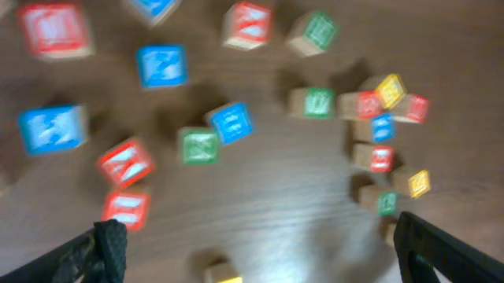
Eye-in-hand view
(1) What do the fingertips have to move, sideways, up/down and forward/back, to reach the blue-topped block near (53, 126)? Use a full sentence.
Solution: To bring the fingertips to the blue-topped block near (53, 126), the gripper must move 14.3 centimeters left, 0.2 centimeters up and 9.8 centimeters forward.
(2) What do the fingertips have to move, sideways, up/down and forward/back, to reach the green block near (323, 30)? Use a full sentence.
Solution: To bring the fingertips to the green block near (323, 30), the gripper must move 7.1 centimeters right, 6.1 centimeters up and 20.5 centimeters forward.
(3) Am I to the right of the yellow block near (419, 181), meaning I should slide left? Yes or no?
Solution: No
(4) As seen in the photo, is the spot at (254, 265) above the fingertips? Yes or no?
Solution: No.
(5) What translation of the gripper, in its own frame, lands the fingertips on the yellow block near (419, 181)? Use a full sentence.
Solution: The hand-frame displacement from the fingertips to the yellow block near (419, 181) is 22.6 centimeters right, 12.6 centimeters down and 21.4 centimeters forward.
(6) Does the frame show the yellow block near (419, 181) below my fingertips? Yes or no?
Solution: No.
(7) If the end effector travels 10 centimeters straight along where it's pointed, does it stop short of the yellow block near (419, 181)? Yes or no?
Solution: Yes
